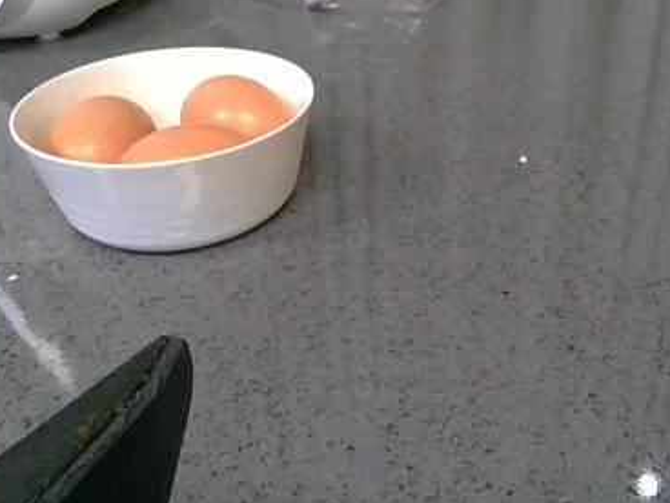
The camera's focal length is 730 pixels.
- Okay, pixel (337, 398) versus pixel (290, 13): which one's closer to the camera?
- Pixel (337, 398).
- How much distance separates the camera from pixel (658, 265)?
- Approx. 27.1 cm.
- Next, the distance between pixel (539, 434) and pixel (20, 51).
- Approx. 43.8 cm.
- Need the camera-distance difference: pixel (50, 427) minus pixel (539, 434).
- Approx. -12.6 cm.
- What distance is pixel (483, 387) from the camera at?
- Approx. 22.6 cm.
